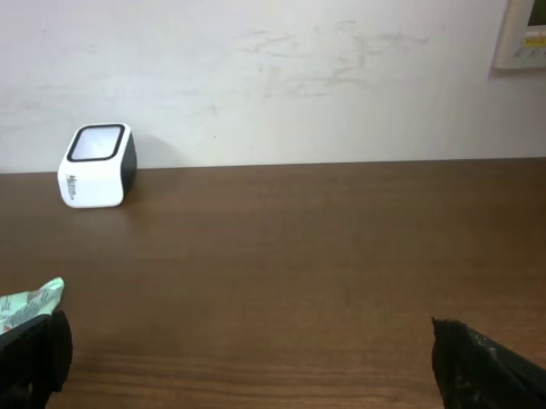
**Find out if the spot at column 221, row 218 is farther than 70 centimetres from the camera
True or false?**
False.

**closer to camera: the spot at column 97, row 370 or the spot at column 10, row 19?**
The spot at column 97, row 370.

**The spot at column 367, row 291 — depth? Roughly is fine. Spell it out.**
Thirty-six centimetres.

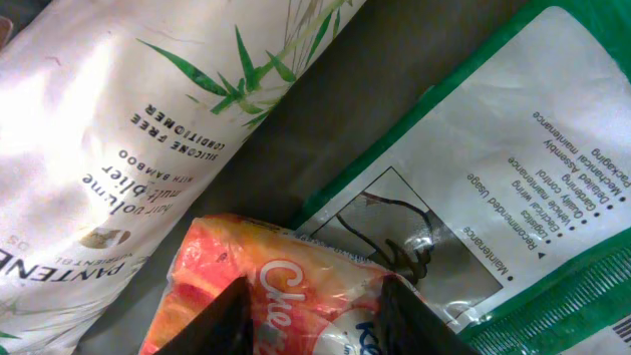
**Find out if the spot at column 100, row 137 is farther than 4 centimetres from the camera
True or false?**
True.

**closer to camera: the spot at column 245, row 196 or the spot at column 112, row 252?**
The spot at column 112, row 252.

**The spot at column 27, row 241 — depth? Roughly is fine. Spell it out.**
Eight centimetres.

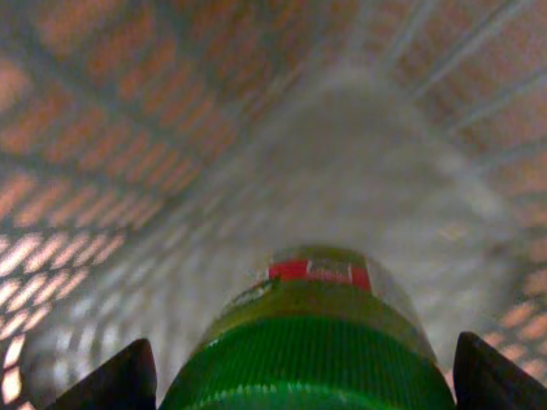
**Find out if the spot at column 316, row 25 is farther than 40 centimetres from the camera
True or false?**
False.

**closer to camera: the spot at column 259, row 22 or the spot at column 238, row 221?**
The spot at column 259, row 22.

**The spot at column 160, row 226 — depth? Roughly is fine. Spell it out.**
Thirty-one centimetres.

